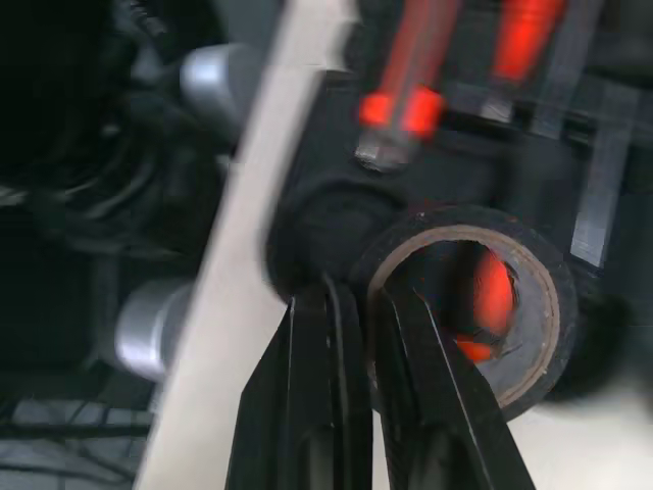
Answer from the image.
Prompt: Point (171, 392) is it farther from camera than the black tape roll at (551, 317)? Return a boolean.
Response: True

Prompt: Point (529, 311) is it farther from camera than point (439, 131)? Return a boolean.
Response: False

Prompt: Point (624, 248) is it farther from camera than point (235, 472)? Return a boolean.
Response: True

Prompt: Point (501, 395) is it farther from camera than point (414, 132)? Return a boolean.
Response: False

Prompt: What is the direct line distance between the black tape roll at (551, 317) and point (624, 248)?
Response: 3.1 in.

